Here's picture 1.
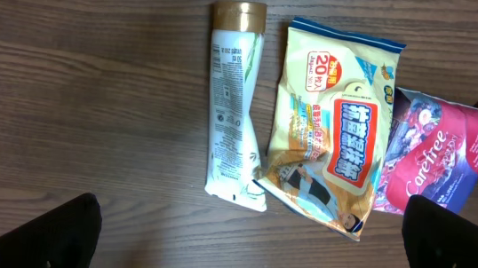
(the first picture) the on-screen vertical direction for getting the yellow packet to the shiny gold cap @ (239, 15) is up
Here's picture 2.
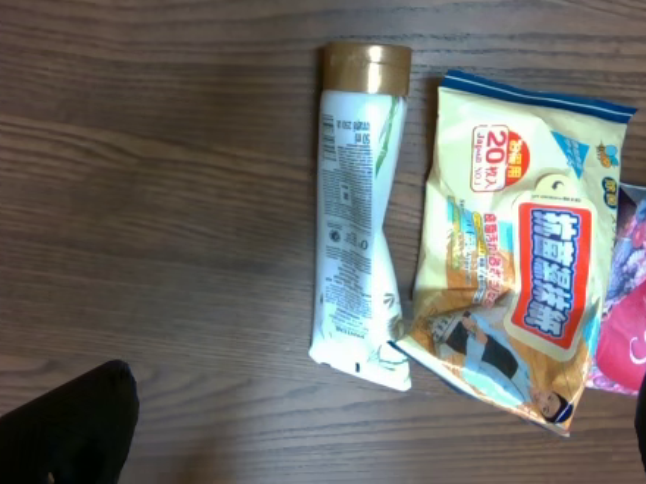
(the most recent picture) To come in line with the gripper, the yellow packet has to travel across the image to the left.
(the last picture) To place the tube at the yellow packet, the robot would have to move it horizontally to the right in the image.
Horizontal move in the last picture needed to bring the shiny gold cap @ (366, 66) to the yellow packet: right.
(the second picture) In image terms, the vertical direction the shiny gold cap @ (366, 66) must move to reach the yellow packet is down.
